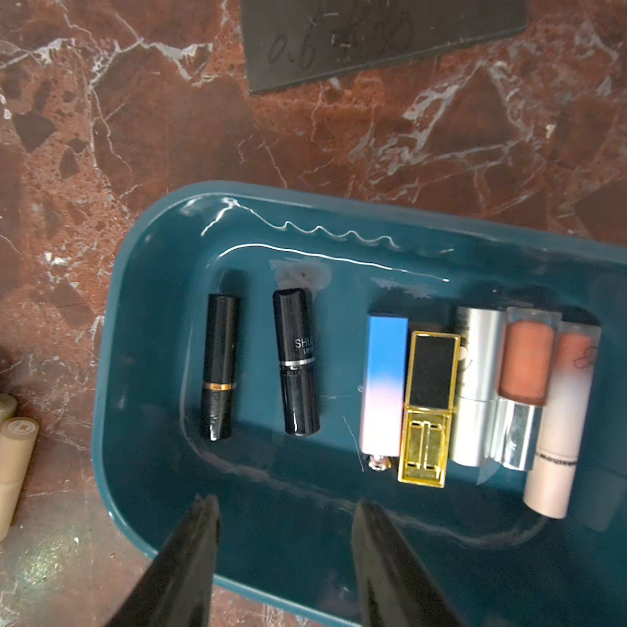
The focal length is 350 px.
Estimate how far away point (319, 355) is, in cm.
20.6
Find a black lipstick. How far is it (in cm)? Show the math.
Position in the image: (292, 316)
Opposite edges: (290, 289), (303, 435)
Apparent size = sqrt((303 - 290)^2 + (435 - 289)^2) = 147 px
Actual size ≈ 7.6 cm
Depth = focal length * actual size / apparent size = 350 * 7.6 / 147 = 18.1 cm
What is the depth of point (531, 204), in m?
0.18
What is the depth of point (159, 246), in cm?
16.5
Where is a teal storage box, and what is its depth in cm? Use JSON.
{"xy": [610, 565], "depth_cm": 15.7}
